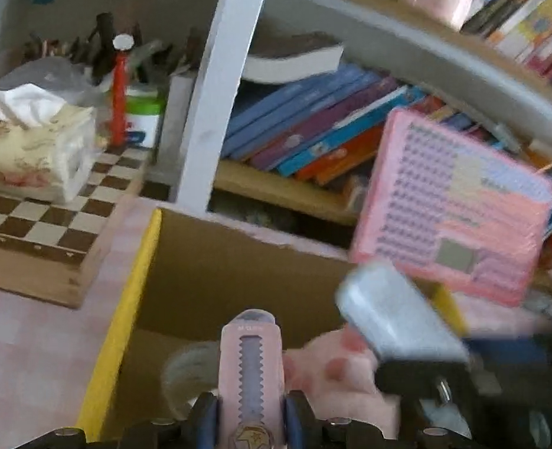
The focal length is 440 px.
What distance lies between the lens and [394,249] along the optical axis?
577mm

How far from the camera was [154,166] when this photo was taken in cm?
61.4

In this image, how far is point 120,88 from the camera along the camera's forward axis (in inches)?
19.93

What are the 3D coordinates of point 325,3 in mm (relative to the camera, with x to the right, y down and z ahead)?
(71, -314, 563)

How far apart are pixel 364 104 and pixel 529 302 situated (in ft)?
1.434

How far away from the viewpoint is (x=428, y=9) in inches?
18.07

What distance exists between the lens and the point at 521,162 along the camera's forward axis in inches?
24.18

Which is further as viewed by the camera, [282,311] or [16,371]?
[282,311]

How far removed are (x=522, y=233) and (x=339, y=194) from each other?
29.5 centimetres

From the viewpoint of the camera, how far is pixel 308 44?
562 mm

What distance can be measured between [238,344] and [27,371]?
223 mm

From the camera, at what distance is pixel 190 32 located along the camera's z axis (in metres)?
0.701

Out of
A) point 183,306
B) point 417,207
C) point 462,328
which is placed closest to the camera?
point 462,328

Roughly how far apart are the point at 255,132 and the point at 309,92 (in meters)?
0.094

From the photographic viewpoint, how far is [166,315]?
1.124 feet

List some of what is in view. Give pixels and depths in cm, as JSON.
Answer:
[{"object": "tissue box", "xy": [30, 154], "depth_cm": 34.7}, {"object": "chessboard box", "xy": [36, 237], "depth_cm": 33.9}, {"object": "pink utility knife", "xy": [251, 390], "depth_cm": 13.2}, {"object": "tube", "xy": [396, 316], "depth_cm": 17.0}, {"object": "open yellow cardboard box", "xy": [118, 325], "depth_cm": 19.6}]

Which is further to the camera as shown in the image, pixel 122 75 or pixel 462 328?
pixel 122 75

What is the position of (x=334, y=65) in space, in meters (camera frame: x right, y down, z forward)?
(0.074, -0.202, 0.529)
